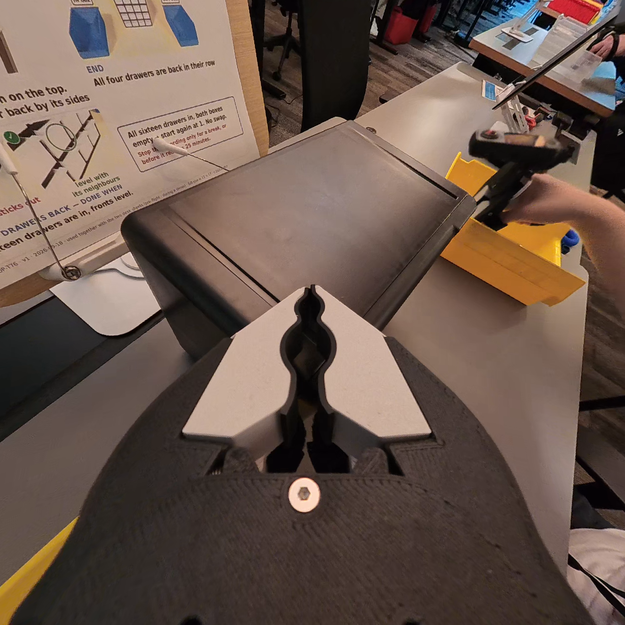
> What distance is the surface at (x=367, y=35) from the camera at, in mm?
916
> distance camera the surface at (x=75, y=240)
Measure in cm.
21.0
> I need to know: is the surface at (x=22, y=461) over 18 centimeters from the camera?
Yes
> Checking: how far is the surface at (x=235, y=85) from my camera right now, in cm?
27.1
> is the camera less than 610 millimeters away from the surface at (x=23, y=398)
Yes
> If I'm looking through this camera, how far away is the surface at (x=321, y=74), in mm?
785
